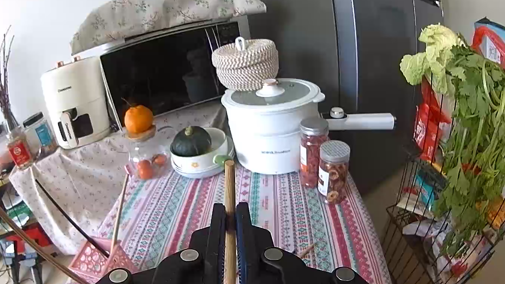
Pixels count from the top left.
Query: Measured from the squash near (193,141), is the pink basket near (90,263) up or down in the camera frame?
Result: Down.
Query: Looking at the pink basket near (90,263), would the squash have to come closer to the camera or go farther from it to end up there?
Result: Closer.
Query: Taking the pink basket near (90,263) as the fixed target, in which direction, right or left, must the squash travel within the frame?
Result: Left.
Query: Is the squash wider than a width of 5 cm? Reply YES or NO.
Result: YES.
